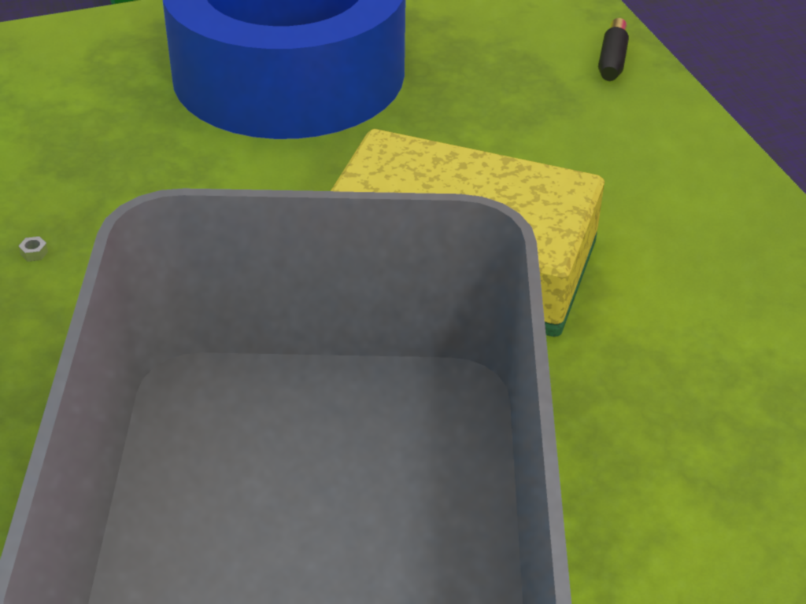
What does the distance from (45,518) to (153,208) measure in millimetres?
127

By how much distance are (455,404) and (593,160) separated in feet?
0.56

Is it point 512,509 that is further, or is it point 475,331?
point 475,331

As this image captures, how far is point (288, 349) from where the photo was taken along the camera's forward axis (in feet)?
1.63

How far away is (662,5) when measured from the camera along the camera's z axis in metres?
2.09

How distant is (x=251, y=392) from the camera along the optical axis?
0.48 m

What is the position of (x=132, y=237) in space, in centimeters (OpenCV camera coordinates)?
(-9.3, -2.2, 45.0)

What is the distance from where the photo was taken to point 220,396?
48.2 cm

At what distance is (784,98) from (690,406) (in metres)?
1.52

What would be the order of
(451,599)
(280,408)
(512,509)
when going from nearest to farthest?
(451,599) < (512,509) < (280,408)

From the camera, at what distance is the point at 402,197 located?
1.476ft

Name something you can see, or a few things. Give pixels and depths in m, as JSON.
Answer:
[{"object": "nut", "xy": [33, 248], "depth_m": 0.548}]

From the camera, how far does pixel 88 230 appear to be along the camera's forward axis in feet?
1.83

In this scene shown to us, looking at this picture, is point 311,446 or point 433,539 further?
point 311,446

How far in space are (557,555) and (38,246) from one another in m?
0.30

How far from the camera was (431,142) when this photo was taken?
0.55 meters

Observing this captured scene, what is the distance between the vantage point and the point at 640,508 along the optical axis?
0.45m

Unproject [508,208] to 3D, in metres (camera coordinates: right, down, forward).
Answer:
(0.036, -0.032, 0.446)
